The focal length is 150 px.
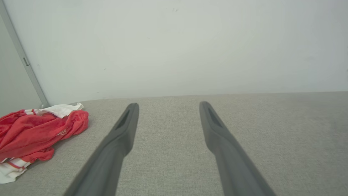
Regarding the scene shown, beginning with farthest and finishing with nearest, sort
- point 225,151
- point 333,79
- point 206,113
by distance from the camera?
point 333,79 > point 206,113 > point 225,151

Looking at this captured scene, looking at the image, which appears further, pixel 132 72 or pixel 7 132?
pixel 132 72

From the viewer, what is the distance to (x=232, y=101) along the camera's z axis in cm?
42.8

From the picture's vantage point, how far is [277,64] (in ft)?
2.022

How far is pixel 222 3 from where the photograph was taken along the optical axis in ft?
1.743

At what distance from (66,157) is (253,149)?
337 mm

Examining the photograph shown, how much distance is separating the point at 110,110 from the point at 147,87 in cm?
28.9

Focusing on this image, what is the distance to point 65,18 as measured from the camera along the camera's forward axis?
578 mm

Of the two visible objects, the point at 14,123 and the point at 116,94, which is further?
the point at 116,94

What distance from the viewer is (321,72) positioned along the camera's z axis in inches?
24.40

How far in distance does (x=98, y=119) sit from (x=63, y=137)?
8.5cm

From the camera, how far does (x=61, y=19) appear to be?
0.581 metres

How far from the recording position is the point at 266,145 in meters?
0.270

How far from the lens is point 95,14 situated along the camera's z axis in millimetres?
567

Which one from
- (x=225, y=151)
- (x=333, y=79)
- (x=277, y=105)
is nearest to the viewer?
(x=225, y=151)

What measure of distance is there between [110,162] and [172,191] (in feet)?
0.584

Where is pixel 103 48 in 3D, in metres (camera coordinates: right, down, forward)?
(-0.288, -0.206, 0.623)

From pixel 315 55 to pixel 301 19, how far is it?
171 mm

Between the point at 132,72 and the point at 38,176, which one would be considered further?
the point at 132,72

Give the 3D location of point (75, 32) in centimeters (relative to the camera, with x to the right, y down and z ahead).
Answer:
(-39.3, -26.1, 60.1)

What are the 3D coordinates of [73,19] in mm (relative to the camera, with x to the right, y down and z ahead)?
(-388, -305, 578)

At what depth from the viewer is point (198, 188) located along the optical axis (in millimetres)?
213

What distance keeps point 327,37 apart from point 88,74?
100.0 cm
